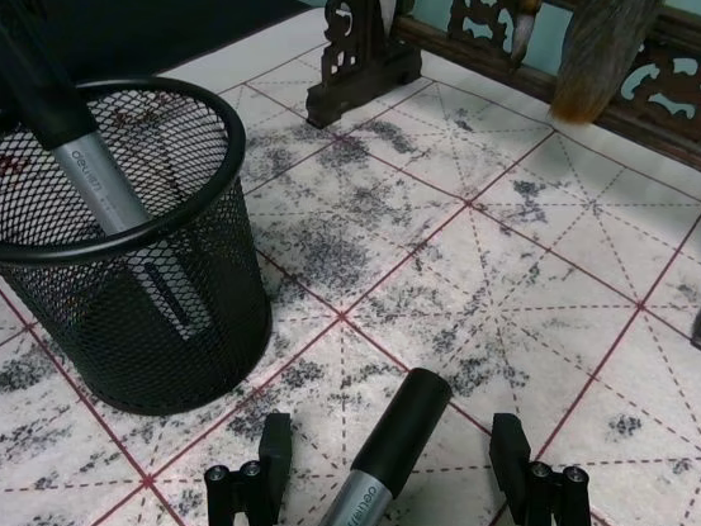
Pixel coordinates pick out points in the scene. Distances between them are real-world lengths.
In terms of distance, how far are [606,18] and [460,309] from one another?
5.24 inches

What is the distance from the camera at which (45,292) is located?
0.14 m

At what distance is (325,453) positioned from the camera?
18.8cm

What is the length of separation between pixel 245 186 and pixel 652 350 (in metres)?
0.23

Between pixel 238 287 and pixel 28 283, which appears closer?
pixel 28 283

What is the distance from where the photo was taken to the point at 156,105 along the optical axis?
0.634 ft

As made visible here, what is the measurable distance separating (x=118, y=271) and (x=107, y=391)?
7.4 centimetres

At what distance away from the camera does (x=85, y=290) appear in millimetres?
144

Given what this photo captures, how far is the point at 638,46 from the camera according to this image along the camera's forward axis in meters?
0.20

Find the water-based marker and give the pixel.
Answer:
(396, 444)

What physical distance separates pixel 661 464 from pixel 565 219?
0.13 meters

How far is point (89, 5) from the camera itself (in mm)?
438

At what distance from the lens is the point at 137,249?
0.435 ft

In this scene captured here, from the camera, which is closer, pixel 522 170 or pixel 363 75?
pixel 522 170

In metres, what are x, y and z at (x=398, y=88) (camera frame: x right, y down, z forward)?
(0.035, -0.127, 0.362)

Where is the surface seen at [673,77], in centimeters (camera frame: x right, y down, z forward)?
(14.0, -8.0, 20.9)

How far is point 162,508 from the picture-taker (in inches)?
6.89

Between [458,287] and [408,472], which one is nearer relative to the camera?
[408,472]
